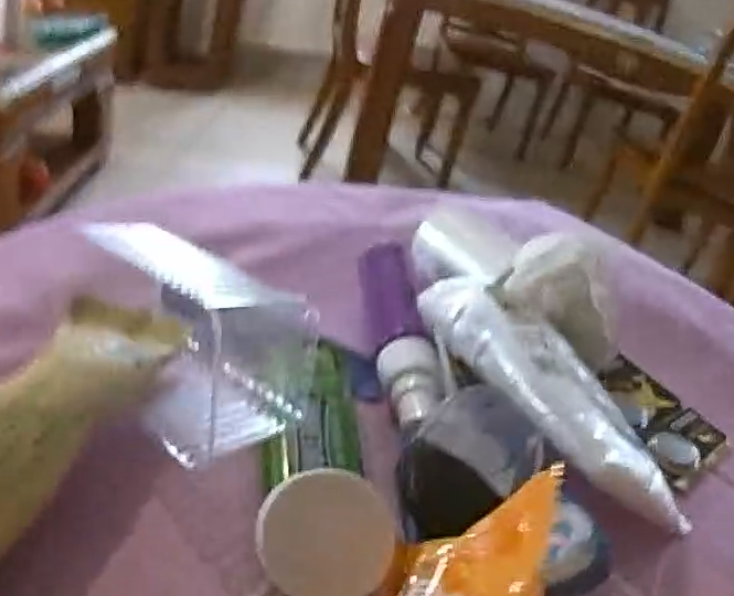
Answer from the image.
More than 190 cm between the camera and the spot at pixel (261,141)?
Yes

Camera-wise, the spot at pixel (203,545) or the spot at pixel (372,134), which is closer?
spot at pixel (203,545)

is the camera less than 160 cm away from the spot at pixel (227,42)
No

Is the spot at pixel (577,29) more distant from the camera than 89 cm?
Yes

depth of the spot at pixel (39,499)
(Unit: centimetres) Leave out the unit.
16

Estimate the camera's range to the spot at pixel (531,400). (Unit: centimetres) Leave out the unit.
21

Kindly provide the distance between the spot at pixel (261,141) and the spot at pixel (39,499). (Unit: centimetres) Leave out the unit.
245

